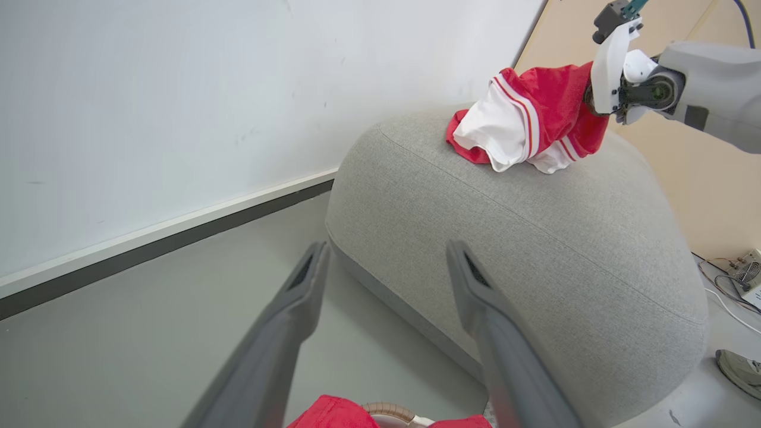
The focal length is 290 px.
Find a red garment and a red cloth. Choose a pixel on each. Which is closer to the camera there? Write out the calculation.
Red garment: pixel (545, 91), depth ≈ 38.7 cm
Red cloth: pixel (334, 412), depth ≈ 27.9 cm
Comparison: 27.9 < 38.7
Answer: red cloth
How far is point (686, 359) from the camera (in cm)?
31.0
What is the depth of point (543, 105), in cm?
39.3
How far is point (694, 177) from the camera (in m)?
1.218
